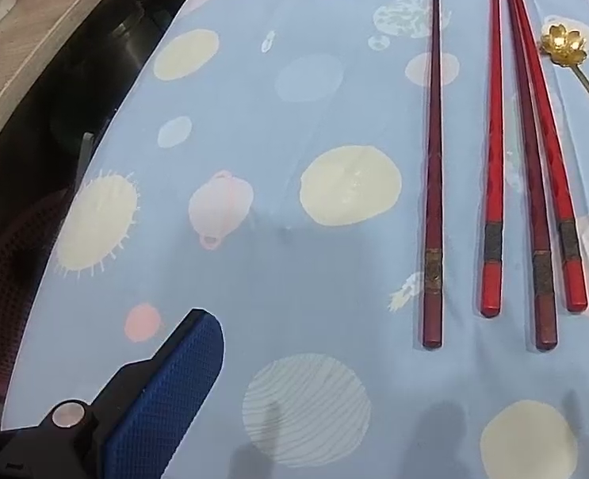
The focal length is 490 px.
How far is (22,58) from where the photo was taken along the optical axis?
0.32m

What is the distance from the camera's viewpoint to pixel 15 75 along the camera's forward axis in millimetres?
302

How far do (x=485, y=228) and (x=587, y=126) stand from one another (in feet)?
0.27

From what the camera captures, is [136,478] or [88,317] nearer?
[136,478]

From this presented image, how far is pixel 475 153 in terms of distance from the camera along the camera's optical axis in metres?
0.21

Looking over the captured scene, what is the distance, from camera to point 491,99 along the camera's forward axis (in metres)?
0.22

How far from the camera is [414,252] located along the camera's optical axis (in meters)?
0.20

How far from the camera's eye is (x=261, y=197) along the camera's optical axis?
23.2cm

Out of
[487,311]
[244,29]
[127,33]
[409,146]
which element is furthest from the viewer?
[127,33]

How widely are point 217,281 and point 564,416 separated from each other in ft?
0.49

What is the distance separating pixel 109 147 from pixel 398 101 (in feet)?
0.60

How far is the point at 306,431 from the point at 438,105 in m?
0.17

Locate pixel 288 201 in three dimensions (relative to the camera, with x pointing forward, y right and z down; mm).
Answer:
(226, -3, -17)

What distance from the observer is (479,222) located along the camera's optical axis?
19.4 centimetres

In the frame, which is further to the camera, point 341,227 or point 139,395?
point 341,227

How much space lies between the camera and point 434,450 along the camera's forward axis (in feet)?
0.50

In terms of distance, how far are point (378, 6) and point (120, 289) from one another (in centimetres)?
23.5

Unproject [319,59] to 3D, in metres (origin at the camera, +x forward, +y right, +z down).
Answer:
(0.278, 0.013, -0.107)

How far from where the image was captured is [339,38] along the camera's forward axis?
0.28 m

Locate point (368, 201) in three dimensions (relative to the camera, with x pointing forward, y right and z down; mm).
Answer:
(215, 33, -17)

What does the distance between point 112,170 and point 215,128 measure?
69mm

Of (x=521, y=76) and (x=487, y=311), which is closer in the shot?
(x=487, y=311)

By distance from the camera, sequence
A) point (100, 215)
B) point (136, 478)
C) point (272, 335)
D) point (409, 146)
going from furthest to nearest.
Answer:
point (100, 215), point (409, 146), point (272, 335), point (136, 478)
